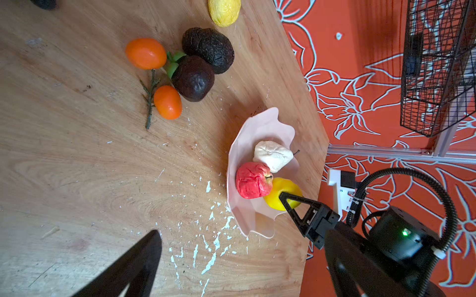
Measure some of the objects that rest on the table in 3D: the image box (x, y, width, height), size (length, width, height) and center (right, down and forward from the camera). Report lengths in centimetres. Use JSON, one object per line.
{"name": "orange tomato", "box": [125, 38, 42, 32], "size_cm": [4.0, 2.8, 4.2], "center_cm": [-11.7, -10.6, 20.6]}
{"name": "dark avocado", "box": [171, 56, 44, 46], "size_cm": [4.7, 4.5, 6.0], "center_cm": [-7.4, -9.1, 23.9]}

